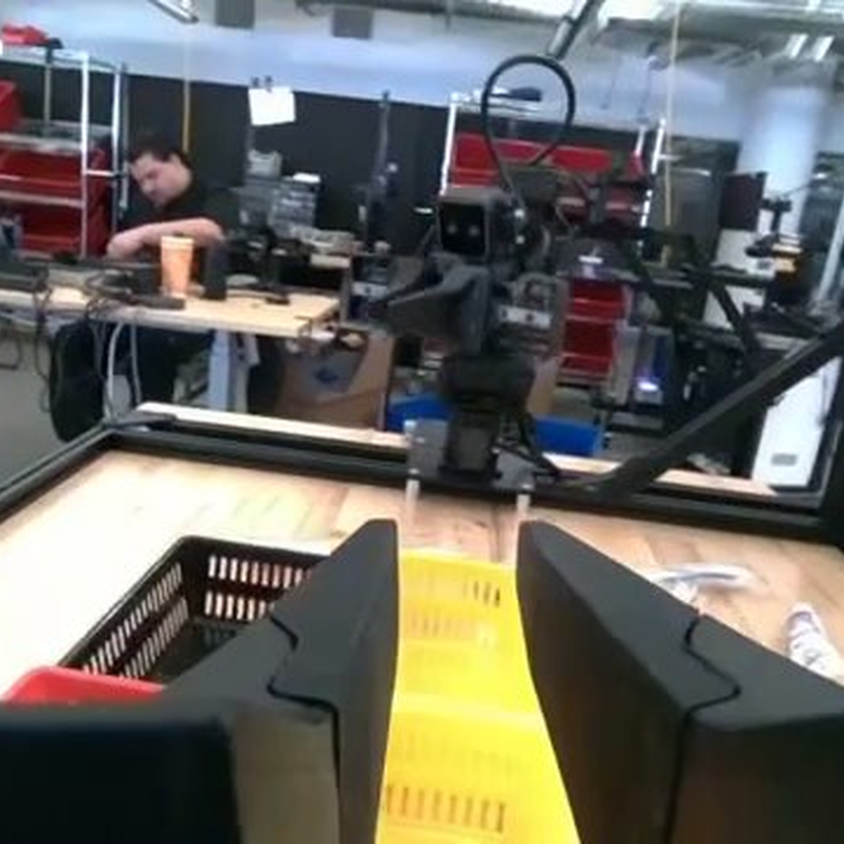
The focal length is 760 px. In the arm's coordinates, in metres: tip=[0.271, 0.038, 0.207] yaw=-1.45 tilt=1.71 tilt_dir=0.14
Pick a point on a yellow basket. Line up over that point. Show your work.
Yellow basket: pixel (472, 786)
Spot straight below the gripper: below the picture
Error right in the picture ~ 0.044 m
Error up in the picture ~ 0.189 m
Picture right, in the arm's axes = (cos(yaw), sin(yaw)) = (cos(-1.45), sin(-1.45)) = (0.121, -0.993)
Picture up, in the arm's axes = (-sin(yaw), cos(yaw)) = (0.993, 0.121)
Move = error right * picture right + error up * picture up = 0.044 * (0.121, -0.993) + 0.189 * (0.993, 0.121) = (0.193, -0.021) m
Goal = tip + move = (0.271, 0.038) + (0.193, -0.021) = (0.464, 0.017) m
Length of the move = sqrt(0.193**2 + (-0.021)**2) = 0.194 m
Lined up already (within 0.02 m)? 0.194 >= 0.02, so no
